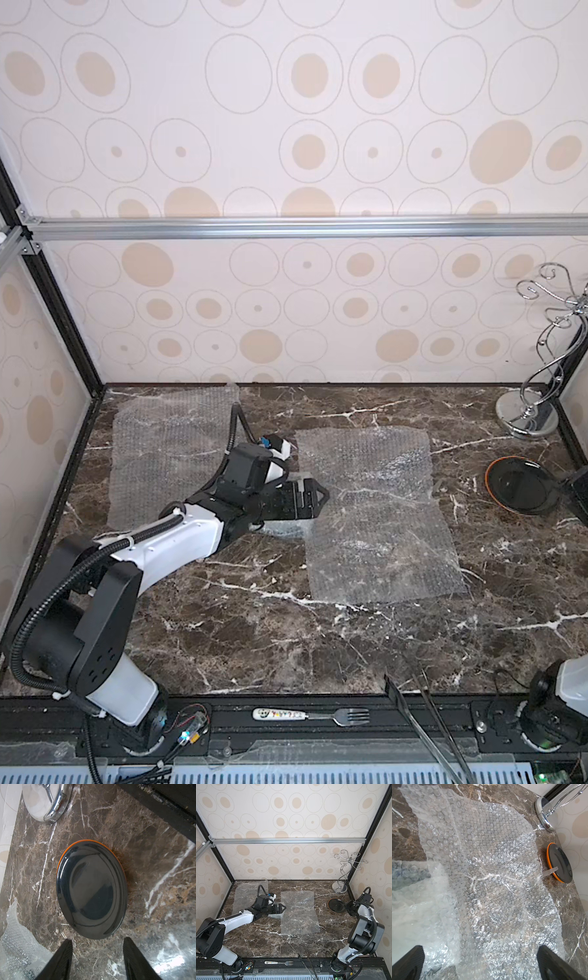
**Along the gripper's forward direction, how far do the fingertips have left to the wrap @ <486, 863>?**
Around 191 mm

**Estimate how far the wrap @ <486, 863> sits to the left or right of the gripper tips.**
Right by 14 mm

